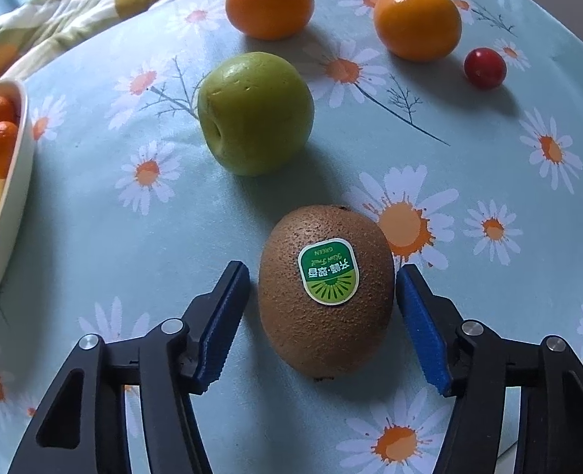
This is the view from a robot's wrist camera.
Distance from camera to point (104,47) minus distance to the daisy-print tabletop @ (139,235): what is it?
45 millimeters
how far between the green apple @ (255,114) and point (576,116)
258 millimeters
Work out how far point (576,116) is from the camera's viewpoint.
152 millimeters
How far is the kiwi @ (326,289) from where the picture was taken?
93 millimeters
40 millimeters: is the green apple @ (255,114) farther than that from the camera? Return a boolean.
True
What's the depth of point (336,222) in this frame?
102 millimeters
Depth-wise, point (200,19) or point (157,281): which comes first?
Point (157,281)
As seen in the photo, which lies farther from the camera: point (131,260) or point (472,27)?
Point (472,27)
